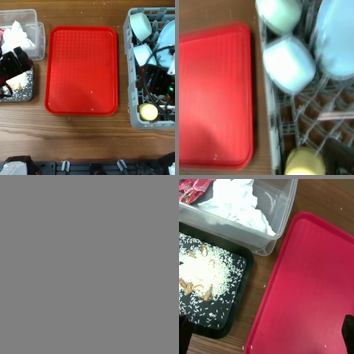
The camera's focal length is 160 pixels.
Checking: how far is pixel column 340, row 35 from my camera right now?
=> 347 millimeters
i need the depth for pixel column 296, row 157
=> 307 millimeters
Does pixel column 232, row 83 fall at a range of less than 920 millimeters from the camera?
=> yep
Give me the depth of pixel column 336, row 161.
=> 87 millimeters
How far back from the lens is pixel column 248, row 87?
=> 425 millimeters
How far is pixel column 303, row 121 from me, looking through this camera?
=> 382 millimeters
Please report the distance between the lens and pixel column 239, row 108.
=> 417 millimeters
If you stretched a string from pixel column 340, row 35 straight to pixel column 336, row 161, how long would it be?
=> 321 millimeters
